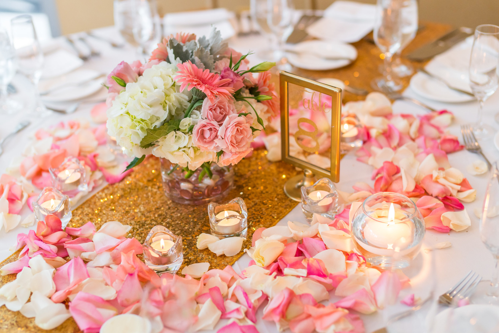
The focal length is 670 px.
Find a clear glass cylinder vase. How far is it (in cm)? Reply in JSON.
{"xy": [196, 183], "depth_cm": 117.3}
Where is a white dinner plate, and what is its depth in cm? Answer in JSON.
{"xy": [319, 51], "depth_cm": 159.3}
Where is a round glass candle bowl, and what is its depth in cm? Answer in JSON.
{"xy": [388, 230], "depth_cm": 101.6}
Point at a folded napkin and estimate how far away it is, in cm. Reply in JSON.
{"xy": [200, 22], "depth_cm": 166.4}
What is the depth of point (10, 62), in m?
1.373
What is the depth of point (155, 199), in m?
1.194
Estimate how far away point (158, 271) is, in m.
1.049
